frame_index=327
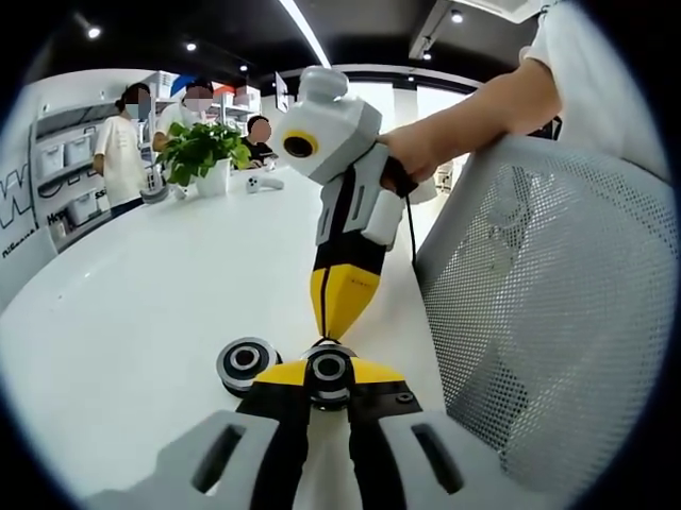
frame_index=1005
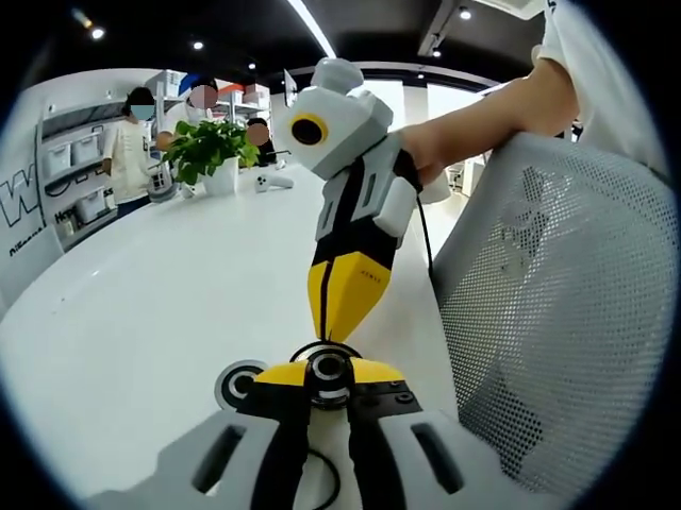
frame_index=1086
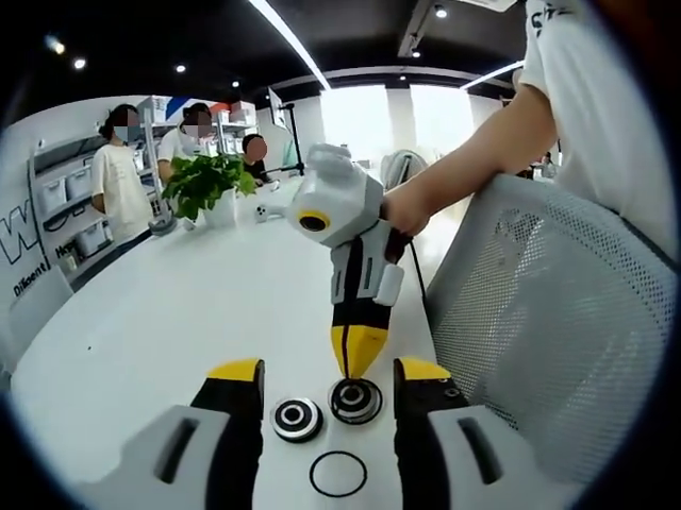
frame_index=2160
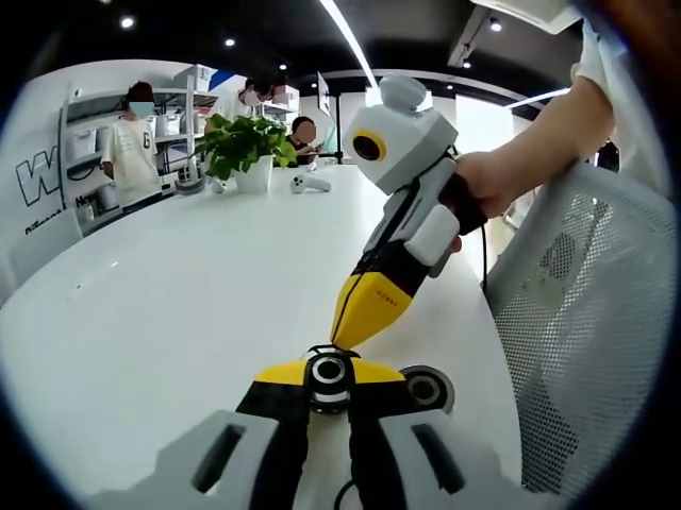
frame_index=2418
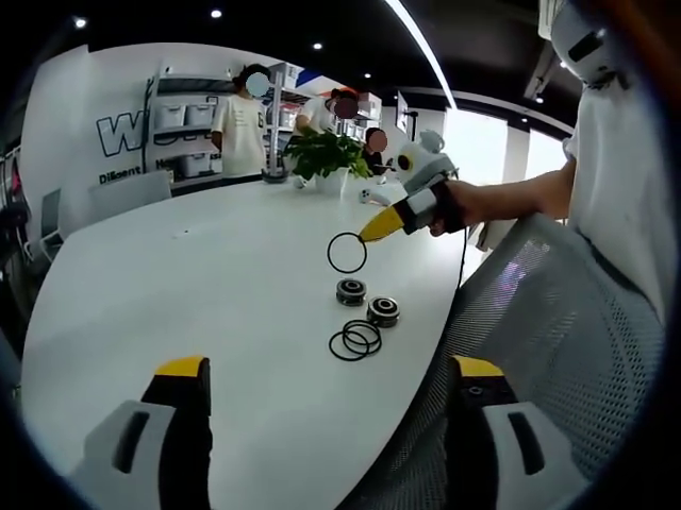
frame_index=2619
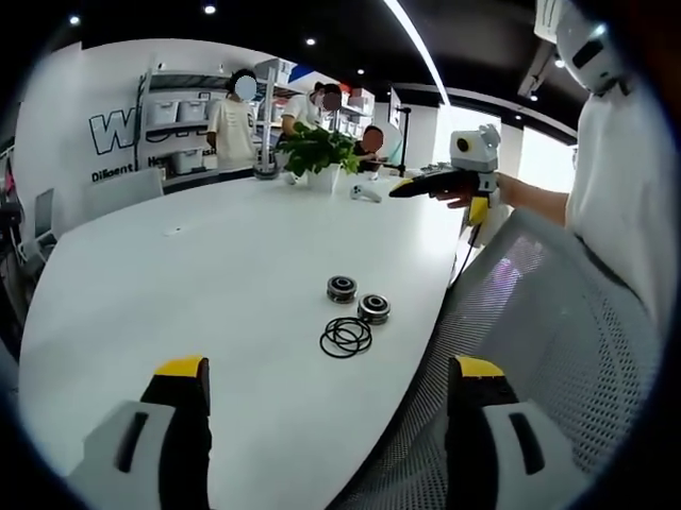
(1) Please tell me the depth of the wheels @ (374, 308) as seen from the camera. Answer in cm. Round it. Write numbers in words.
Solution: Twenty-seven centimetres
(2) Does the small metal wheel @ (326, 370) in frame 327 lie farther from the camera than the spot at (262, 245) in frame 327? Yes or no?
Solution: No
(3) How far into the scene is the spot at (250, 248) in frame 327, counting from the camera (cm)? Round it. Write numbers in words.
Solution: Thirty-one centimetres
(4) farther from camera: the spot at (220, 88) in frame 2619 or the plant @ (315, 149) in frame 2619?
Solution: The spot at (220, 88) in frame 2619
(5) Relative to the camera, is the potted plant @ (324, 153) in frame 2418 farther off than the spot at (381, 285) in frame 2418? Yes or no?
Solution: Yes
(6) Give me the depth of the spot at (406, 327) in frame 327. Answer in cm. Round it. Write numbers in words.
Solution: Seventeen centimetres
